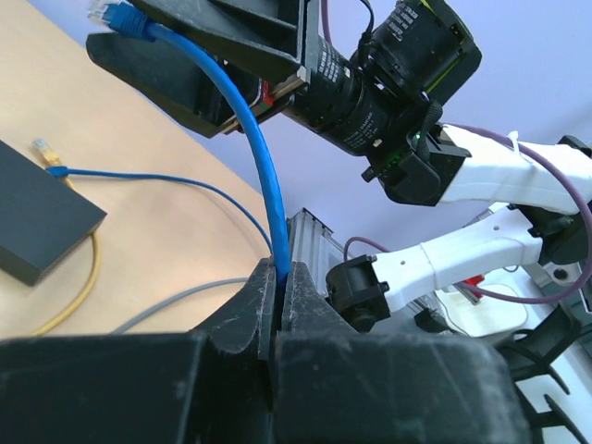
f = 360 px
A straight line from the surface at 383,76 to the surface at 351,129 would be 43 mm long.
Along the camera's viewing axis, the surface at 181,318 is 401 mm out.
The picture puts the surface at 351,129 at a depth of 271 mm.
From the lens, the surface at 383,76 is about 254 mm away.
